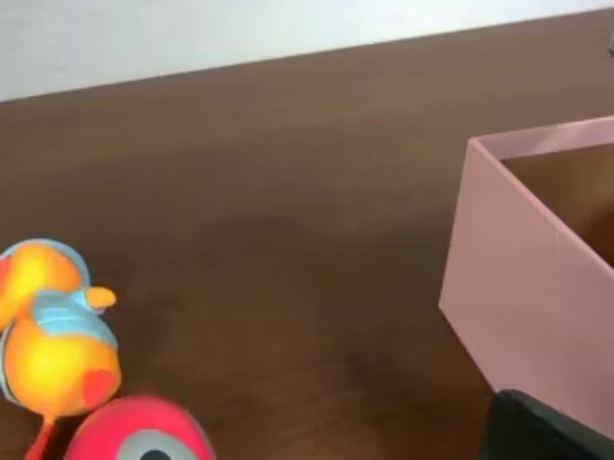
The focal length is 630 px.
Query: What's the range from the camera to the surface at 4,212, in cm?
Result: About 41.4 centimetres from the camera.
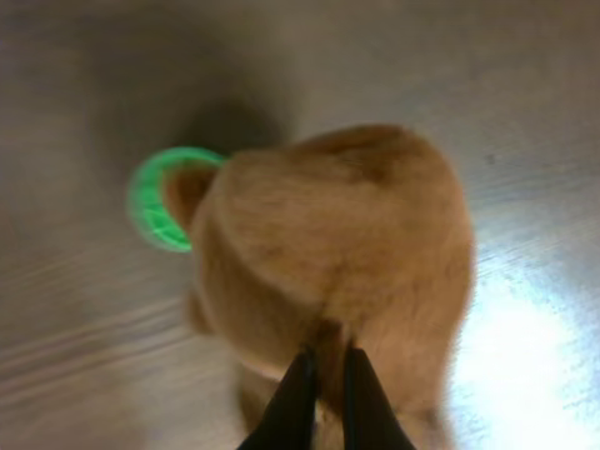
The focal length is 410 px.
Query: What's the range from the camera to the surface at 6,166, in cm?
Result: About 22.1 centimetres from the camera.
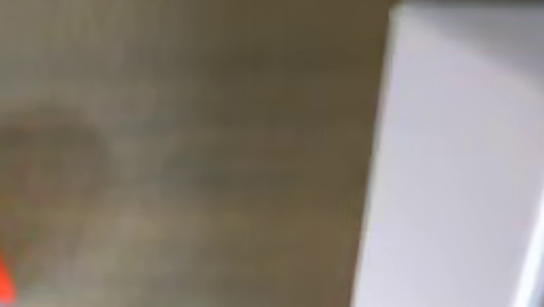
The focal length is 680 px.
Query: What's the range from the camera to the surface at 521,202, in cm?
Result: About 13.0 centimetres from the camera.
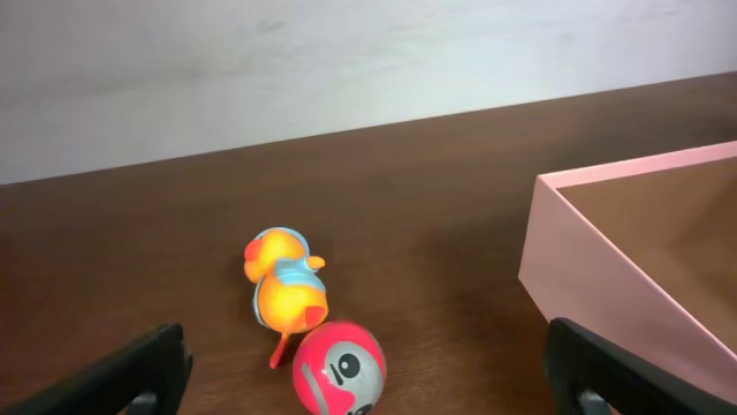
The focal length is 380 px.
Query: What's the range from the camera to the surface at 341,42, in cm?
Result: About 55.5 centimetres from the camera.
